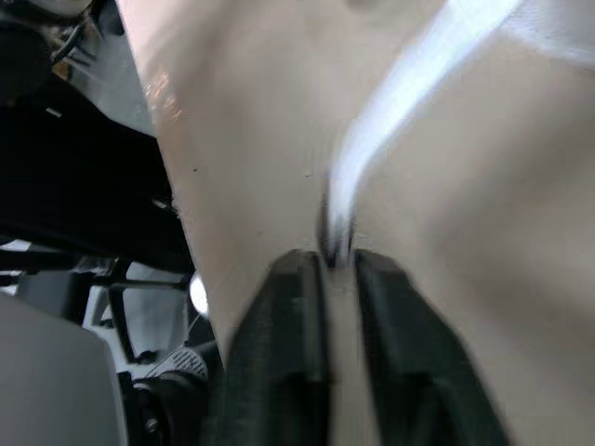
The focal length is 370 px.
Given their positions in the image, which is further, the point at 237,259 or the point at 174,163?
the point at 174,163

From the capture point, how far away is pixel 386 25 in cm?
14.6

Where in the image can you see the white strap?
(410, 101)

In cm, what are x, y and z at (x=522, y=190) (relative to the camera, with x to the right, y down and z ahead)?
(6.3, -1.0, 10.0)

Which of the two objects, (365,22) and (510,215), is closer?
(510,215)

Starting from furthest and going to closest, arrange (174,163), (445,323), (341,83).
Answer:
1. (174,163)
2. (341,83)
3. (445,323)

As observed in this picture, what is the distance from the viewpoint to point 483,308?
9.8cm

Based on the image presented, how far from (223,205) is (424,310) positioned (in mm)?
126

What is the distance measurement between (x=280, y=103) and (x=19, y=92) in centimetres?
17.7

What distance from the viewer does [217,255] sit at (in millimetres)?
170

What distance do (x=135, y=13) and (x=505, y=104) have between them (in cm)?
33.4

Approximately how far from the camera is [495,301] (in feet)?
0.317

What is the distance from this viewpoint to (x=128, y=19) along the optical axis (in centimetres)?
32.4

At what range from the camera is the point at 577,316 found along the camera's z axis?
0.086m

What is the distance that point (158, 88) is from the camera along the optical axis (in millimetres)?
254

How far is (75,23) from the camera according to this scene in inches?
8.90

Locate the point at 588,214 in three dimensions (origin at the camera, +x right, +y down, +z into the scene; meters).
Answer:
(0.073, -0.003, 0.090)

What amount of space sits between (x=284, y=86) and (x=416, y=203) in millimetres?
94
